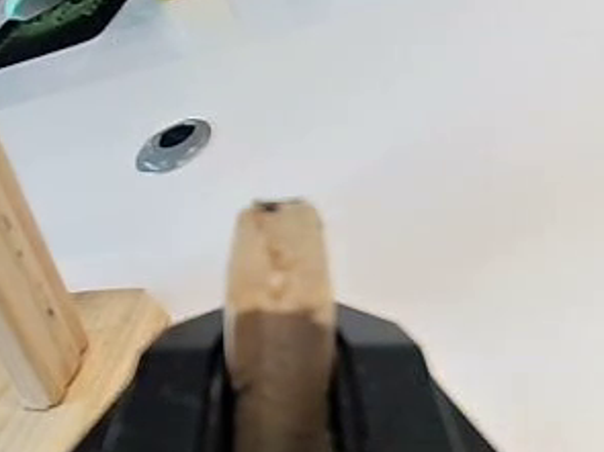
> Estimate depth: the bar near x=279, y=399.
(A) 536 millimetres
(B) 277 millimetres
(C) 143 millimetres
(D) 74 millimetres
D
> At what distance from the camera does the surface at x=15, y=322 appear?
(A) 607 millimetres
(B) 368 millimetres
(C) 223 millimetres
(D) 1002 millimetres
C
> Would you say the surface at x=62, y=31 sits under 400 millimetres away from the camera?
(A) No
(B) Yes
A
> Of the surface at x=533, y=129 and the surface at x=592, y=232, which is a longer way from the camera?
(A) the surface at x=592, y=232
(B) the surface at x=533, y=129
B
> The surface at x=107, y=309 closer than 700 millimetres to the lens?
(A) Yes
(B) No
A
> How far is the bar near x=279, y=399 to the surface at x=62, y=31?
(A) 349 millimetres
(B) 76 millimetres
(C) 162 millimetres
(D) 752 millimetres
D
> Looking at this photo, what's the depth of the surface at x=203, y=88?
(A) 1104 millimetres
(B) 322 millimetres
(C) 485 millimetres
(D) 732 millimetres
C
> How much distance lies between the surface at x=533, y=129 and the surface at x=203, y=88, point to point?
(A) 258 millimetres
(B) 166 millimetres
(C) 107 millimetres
A
